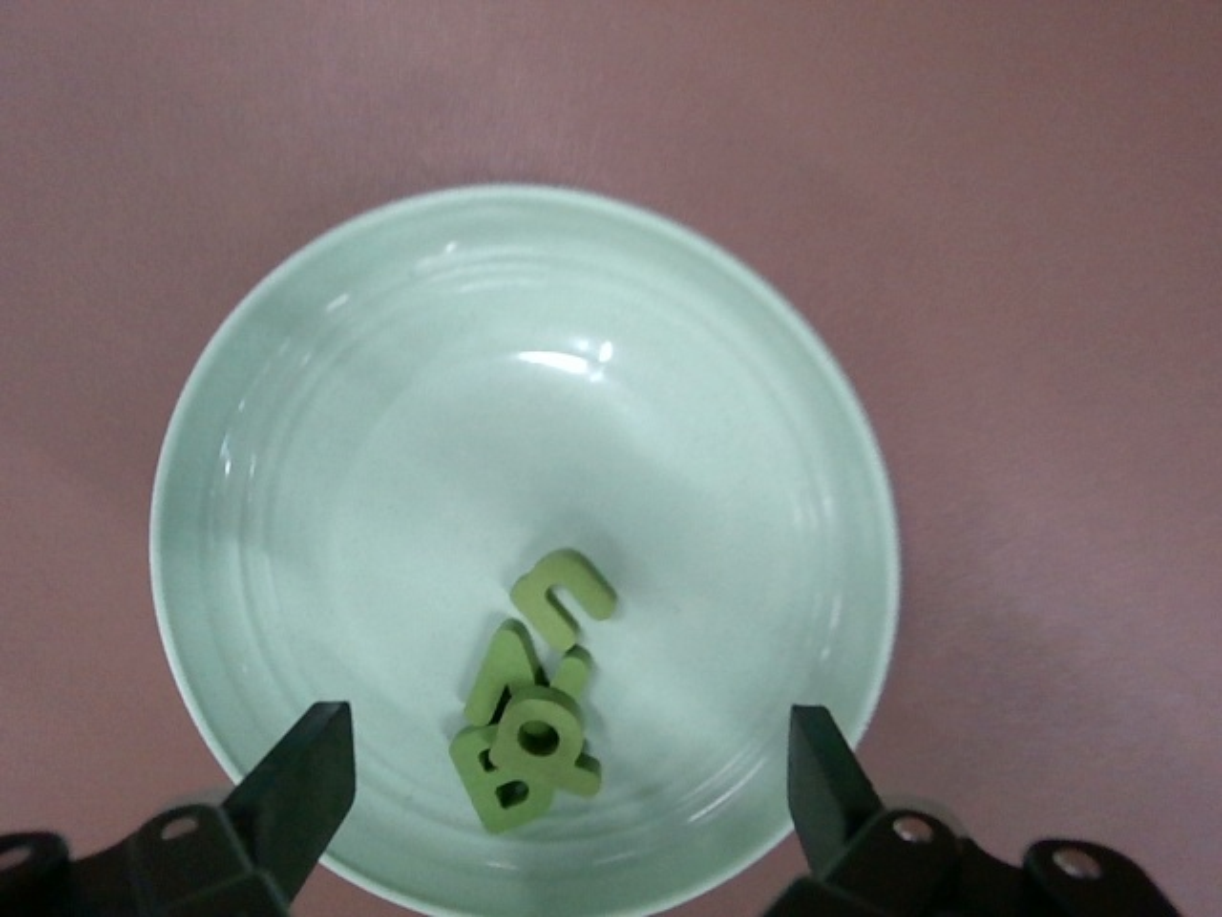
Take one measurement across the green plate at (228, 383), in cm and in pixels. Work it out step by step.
True size ≈ 19.7 cm
Opposite edges: (149, 551), (898, 551)
Size in pixels = 898 − 149 = 749 px
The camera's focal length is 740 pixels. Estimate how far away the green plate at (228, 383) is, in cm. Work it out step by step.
Distance = focal length × true size / size in pixels = 740 × 19.7 / 749 = 19.5 cm
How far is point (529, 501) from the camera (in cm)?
21.3
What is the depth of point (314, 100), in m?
0.208
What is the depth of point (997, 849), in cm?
21.9
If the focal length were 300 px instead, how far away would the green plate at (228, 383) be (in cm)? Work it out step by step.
Distance = focal length × true size / size in pixels = 300 × 19.7 / 749 = 7.9 cm
